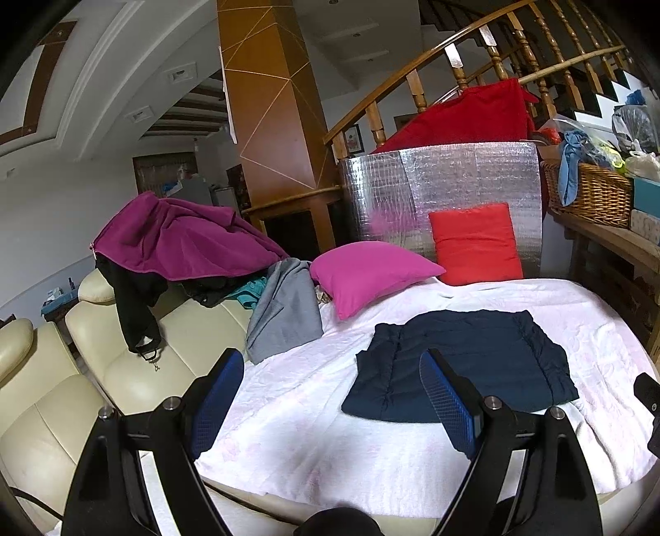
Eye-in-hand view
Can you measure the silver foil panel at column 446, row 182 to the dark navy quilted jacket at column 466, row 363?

About 90.2 centimeters

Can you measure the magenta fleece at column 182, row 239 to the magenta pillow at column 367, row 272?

About 58.1 centimeters

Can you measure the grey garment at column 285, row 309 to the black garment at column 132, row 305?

About 49.4 centimeters

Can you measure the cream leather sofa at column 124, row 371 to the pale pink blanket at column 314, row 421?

About 49.3 centimeters

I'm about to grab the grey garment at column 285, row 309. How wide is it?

About 23.3 centimeters

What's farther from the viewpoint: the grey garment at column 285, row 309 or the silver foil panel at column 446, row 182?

The silver foil panel

